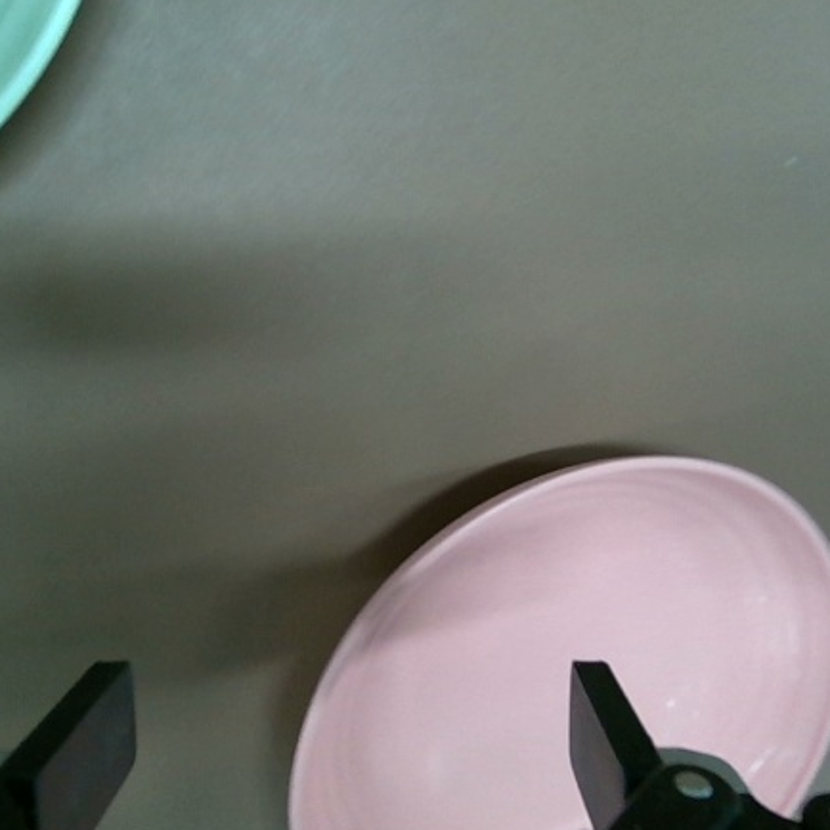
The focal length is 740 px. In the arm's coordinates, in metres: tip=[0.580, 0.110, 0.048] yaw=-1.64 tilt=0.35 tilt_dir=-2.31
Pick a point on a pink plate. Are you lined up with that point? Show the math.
Pink plate: at (605, 641)
Spot straight below the gripper: (310, 559)
Error right in the image ≈ 0.100 m
Error up in the image ≈ -0.049 m
Image right, in the arm's axes = (cos(yaw), sin(yaw)) = (cos(-1.64), sin(-1.64)) = (-0.069, -0.998)
Image up, in the arm's axes = (-sin(yaw), cos(yaw)) = (0.998, -0.069)
Move = error right × image right + error up × image up = 0.100 × (-0.069, -0.998) + (-0.049) × (0.998, -0.069) = (-0.056, -0.096) m
Target = tip + move = (0.580, 0.110) + (-0.056, -0.096) = (0.524, 0.014) m
Length of the move = √((-0.056)² + (-0.096)²) = 0.111 m
Lined up (within 0.02 m)? 0.111 ≥ 0.02, so no
